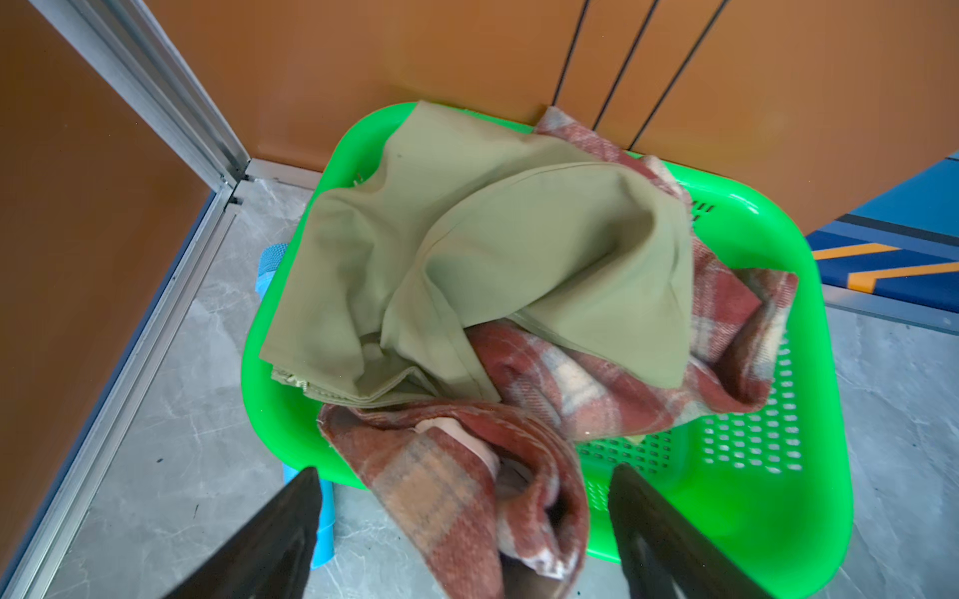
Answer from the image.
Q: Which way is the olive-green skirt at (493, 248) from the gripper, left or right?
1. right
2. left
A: 1
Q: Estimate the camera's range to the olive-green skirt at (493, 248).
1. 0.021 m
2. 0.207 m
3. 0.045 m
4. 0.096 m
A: 2
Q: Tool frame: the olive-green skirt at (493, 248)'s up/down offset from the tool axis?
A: up: 0.018 m
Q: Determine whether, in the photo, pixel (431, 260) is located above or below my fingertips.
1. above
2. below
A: 1
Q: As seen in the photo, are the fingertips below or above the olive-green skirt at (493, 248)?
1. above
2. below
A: 2
